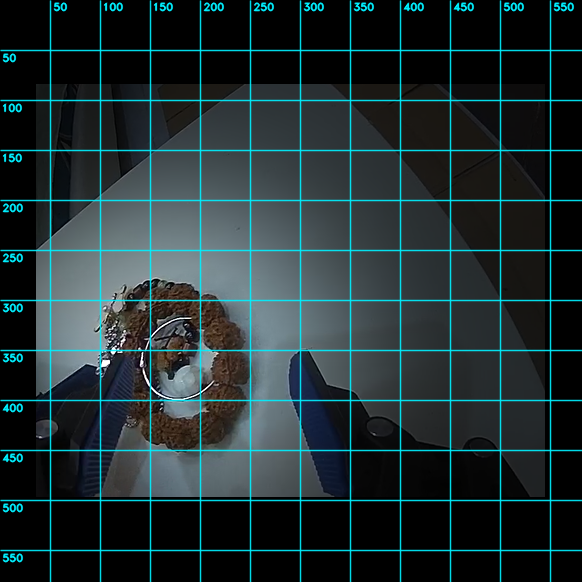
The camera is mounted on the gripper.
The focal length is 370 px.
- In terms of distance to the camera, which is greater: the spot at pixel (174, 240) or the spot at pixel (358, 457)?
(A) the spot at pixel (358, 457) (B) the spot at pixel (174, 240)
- B
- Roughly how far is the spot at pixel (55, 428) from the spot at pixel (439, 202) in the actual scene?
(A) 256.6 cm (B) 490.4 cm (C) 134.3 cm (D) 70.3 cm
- D
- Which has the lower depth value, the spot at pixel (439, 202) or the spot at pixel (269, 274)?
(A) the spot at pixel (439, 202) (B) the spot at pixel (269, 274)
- B
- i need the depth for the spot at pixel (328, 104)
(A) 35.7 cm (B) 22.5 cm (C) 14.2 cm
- B
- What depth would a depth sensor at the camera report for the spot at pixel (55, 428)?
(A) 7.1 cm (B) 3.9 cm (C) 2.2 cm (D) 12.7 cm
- A
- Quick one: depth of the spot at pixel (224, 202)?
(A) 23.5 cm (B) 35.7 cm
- A
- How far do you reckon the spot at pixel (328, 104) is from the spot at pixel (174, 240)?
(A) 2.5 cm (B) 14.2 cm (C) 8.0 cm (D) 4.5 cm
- B
